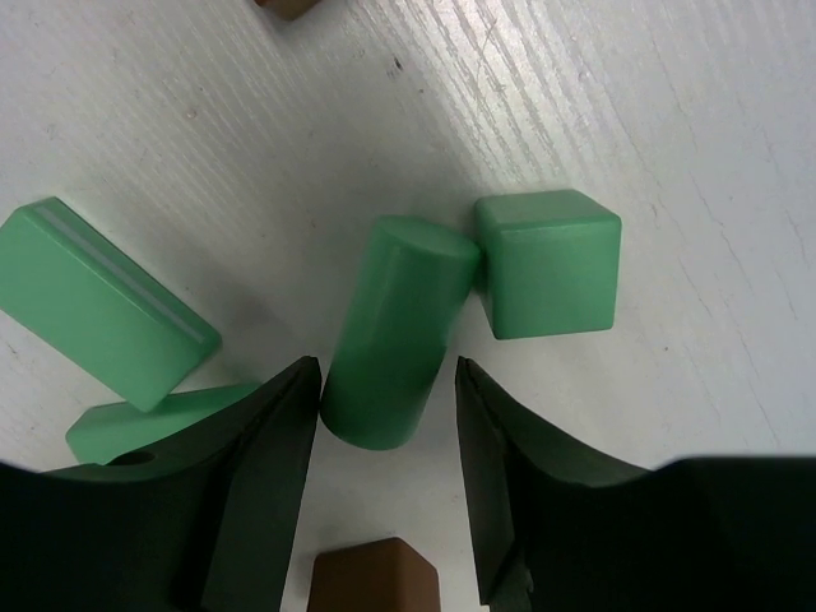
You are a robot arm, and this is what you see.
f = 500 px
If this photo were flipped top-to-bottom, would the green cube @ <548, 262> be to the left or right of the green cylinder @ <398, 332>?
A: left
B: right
B: right
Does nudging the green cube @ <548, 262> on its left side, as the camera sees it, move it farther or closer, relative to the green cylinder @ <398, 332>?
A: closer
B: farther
B: farther
